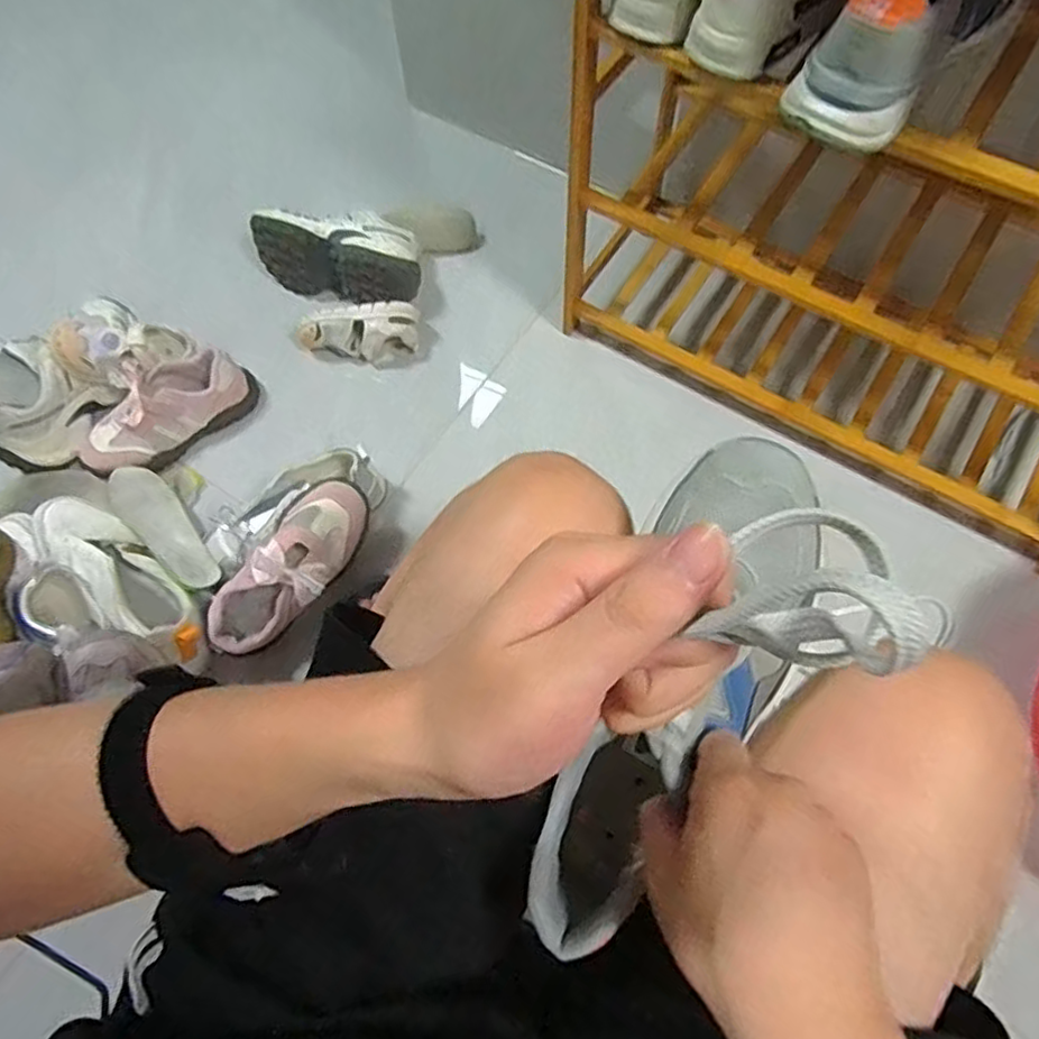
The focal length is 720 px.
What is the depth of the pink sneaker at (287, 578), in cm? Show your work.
Edges: (357, 488), (216, 652)
Actual span parallel to the image plane ≈ 24.9 cm
Apparent span = √((357 − 216)² + (652 − 488)²) = 216 px
Distance from the camera = focal length × actual span / apparent span = 720 × 24.9 / 216 = 83.0 cm
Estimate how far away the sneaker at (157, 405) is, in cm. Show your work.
Edges: (95, 421), (258, 403)
Actual span parallel to the image plane ≈ 22.0 cm
Apparent span = √((258 − 95)² + (421 − 403)²) = 164 px
Distance from the camera = focal length × actual span / apparent span = 720 × 22.0 / 164 = 96.6 cm
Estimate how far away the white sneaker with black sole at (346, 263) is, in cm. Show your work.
Edges: (256, 253), (422, 265)
Actual span parallel to the image plane ≈ 24.0 cm
Apparent span = √((422 − 256)² + (265 − 253)²) = 166 px
Distance from the camera = focal length × actual span / apparent span = 720 × 24.0 / 166 = 104.1 cm
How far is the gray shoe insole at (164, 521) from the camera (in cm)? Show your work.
Edges: (114, 470), (215, 585)
Actual span parallel to the image plane ≈ 18.7 cm
Apparent span = √((215 − 114)² + (585 − 470)²) = 153 px
Distance from the camera = focal length × actual span / apparent span = 720 × 18.7 / 153 = 88.0 cm
